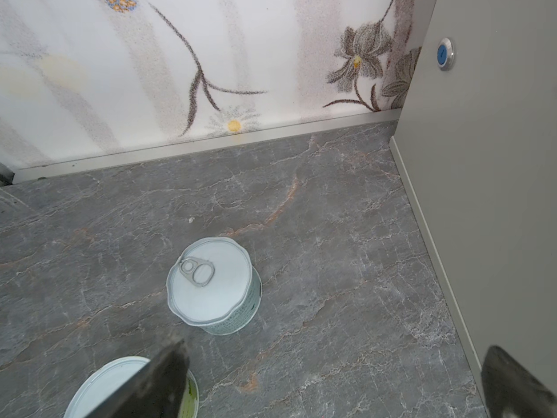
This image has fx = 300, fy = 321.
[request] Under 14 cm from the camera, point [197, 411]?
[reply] no
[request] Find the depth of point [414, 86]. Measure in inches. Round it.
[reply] 12 in
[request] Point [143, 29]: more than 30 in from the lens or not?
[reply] no
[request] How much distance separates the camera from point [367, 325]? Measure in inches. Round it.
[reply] 12 in
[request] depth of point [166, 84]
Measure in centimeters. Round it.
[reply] 39 cm
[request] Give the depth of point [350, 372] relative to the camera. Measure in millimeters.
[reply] 295 mm
